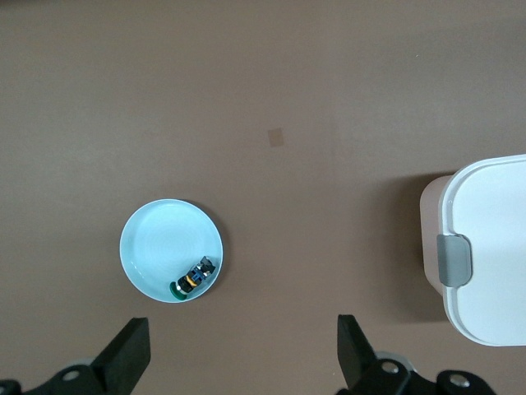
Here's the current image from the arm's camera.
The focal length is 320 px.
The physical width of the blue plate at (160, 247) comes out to 19 cm.
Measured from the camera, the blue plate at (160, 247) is 57 cm away.
